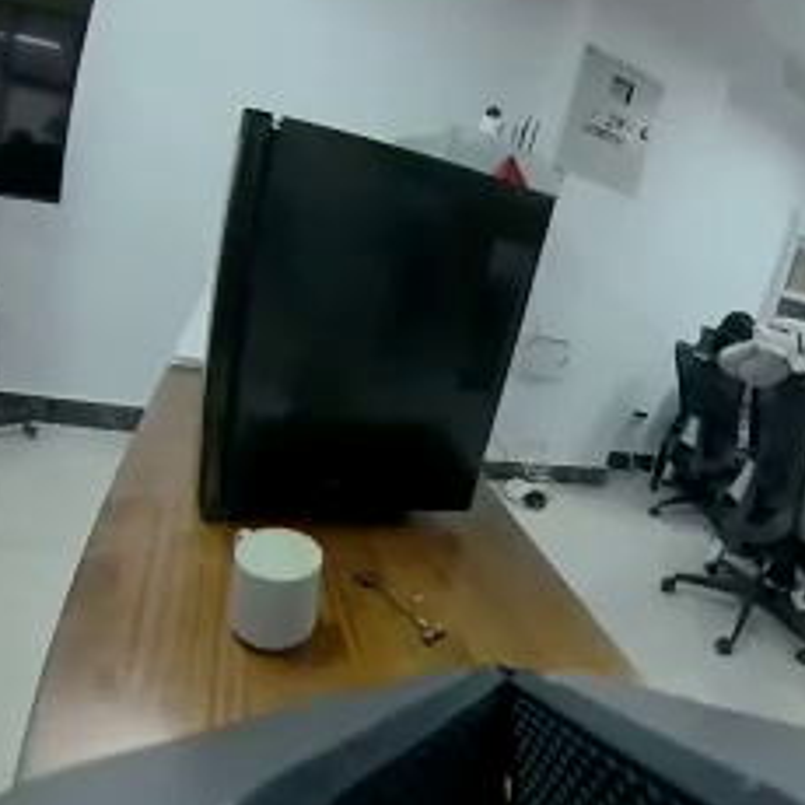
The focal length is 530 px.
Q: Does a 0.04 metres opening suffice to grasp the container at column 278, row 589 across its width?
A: no
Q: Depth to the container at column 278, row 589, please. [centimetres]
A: 43.2
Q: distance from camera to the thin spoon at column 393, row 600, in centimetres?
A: 58.7
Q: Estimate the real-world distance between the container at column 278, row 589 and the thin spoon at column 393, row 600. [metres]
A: 0.182
